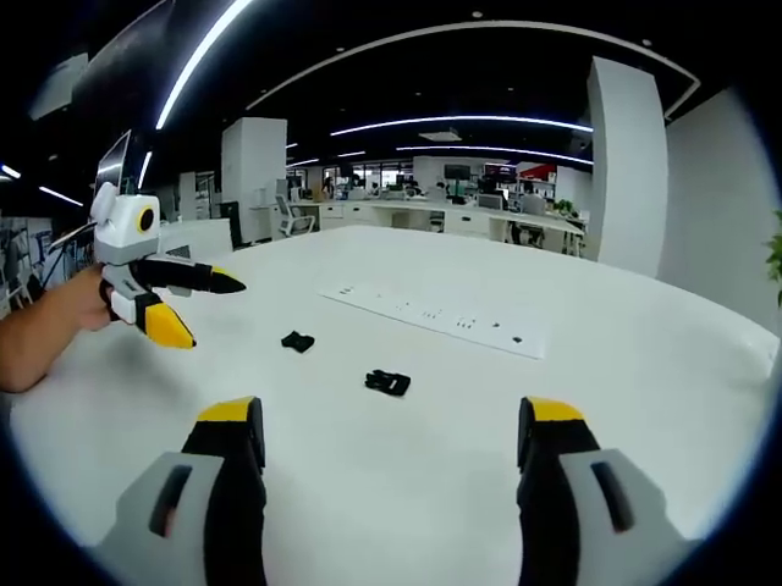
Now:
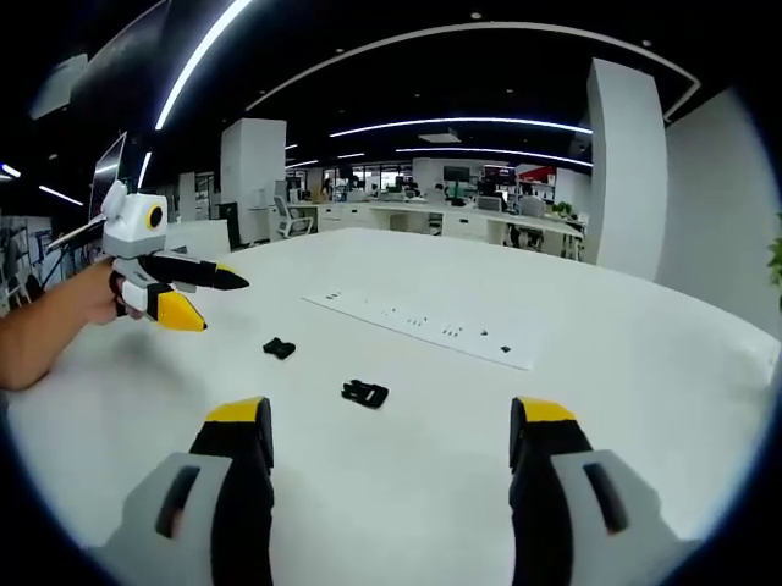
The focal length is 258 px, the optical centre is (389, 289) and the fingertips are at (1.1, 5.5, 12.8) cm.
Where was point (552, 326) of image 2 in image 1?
[559, 319]
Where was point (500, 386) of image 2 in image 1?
[512, 375]
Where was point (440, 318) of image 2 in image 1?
[453, 311]
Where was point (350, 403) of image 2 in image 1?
[372, 392]
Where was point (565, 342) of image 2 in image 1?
[571, 334]
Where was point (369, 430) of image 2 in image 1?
[380, 424]
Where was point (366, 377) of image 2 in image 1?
[388, 367]
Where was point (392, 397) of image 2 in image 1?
[412, 387]
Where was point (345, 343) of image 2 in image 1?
[363, 336]
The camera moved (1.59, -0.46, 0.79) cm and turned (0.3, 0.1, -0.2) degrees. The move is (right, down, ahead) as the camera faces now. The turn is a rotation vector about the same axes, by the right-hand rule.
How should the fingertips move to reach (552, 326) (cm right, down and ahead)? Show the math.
Same point in image 1: (559, 319)
Lens distortion: too large to triangulate
Depth by eye ≈ 27.1 cm
Right of the camera ≈ 20.3 cm
Down from the camera ≈ 4.6 cm
Offset = (right, down, depth) − fingertips = (20.3, 4.6, 27.1) − (1.1, 5.5, 12.8) = (19.2, -0.9, 14.3) cm
Would closing now pinch that exact spot? no
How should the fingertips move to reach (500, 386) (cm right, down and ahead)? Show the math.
Same point in image 1: (512, 375)
Lens distortion: too large to triangulate
Depth by eye ≈ 18.4 cm
Right of the camera ≈ 9.0 cm
Down from the camera ≈ 7.8 cm
Offset = (right, down, depth) − fingertips = (9.0, 7.8, 18.4) − (1.1, 5.5, 12.8) = (7.9, 2.3, 5.6) cm
Would closing now pinch that exact spot? no
